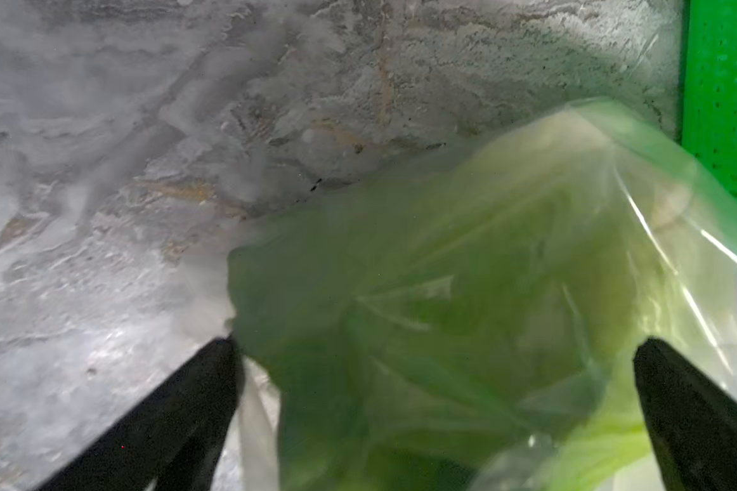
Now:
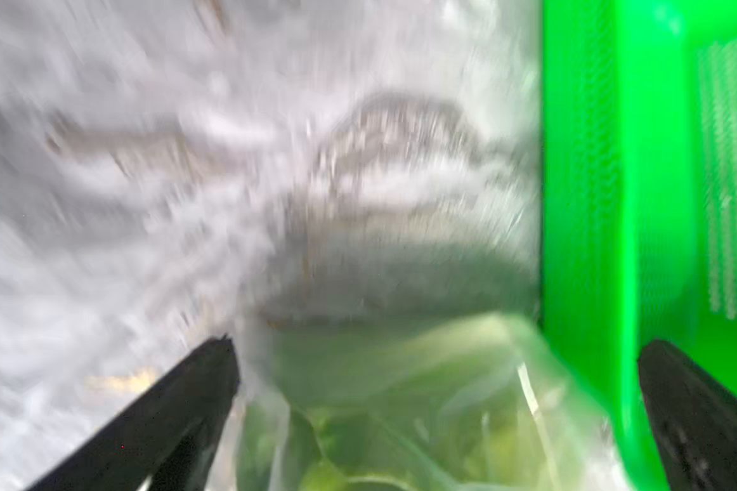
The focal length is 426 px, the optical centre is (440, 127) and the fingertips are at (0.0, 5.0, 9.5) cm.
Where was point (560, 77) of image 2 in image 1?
out of view
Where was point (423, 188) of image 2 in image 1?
out of view
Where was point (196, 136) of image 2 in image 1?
out of view
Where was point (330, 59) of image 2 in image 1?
out of view
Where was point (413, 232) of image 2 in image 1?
[519, 42]
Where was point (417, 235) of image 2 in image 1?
[523, 46]
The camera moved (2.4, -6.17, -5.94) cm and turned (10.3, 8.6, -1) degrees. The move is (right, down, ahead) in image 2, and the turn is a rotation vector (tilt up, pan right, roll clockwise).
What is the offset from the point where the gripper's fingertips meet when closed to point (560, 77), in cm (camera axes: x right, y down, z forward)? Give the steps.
Same point in image 1: out of view, so can't triangulate
Depth: about 31.7 cm
Right of the camera: about 8.9 cm
Down from the camera: about -3.5 cm
Offset = (right, down, depth) - fingertips = (8.9, -3.5, 31.7) - (0.0, 5.0, 9.5) = (8.9, -8.5, 22.2) cm
Between the fingers? no
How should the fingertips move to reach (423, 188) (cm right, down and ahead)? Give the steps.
Same point in image 1: out of view, so can't triangulate
Depth: about 27.6 cm
Right of the camera: about -1.1 cm
Down from the camera: about 3.7 cm
Offset = (right, down, depth) - fingertips = (-1.1, 3.7, 27.6) - (0.0, 5.0, 9.5) = (-1.1, -1.3, 18.1) cm
Between the fingers? no
